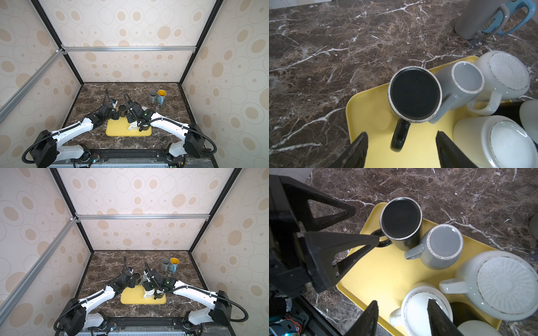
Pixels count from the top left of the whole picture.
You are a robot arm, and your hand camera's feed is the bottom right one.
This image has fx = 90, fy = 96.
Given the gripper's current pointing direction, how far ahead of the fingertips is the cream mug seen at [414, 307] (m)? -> 0.036
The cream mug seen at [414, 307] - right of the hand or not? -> yes
